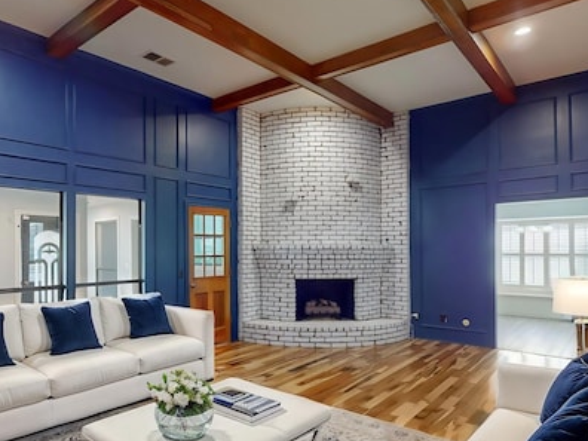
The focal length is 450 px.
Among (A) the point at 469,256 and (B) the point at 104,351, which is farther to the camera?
(A) the point at 469,256

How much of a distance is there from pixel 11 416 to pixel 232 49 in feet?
10.9

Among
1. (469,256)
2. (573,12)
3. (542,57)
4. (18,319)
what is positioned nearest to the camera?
(18,319)

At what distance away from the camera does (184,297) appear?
213 inches

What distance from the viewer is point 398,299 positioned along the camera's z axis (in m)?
6.64

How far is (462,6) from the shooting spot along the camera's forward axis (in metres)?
3.88

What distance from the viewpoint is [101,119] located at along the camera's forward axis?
15.1 ft

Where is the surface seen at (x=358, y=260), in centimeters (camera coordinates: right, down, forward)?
(88, 58, 644)

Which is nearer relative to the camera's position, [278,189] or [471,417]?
[471,417]

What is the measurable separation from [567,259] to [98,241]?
8171mm

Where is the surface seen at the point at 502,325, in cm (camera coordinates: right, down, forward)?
(344, 179, 780)

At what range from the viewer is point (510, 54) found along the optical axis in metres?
4.96

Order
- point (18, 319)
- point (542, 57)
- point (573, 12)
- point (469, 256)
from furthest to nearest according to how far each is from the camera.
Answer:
point (469, 256) > point (542, 57) > point (573, 12) > point (18, 319)

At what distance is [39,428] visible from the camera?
9.08 ft

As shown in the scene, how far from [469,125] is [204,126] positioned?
11.5 feet

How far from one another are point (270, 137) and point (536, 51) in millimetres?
3270

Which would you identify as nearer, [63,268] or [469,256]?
[63,268]

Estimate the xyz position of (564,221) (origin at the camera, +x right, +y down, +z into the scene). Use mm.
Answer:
(4897, 62, 8782)

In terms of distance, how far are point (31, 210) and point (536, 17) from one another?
20.4ft

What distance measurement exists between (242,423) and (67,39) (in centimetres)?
361

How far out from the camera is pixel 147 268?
5.01m

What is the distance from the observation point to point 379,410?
11.7ft

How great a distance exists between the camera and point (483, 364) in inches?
200
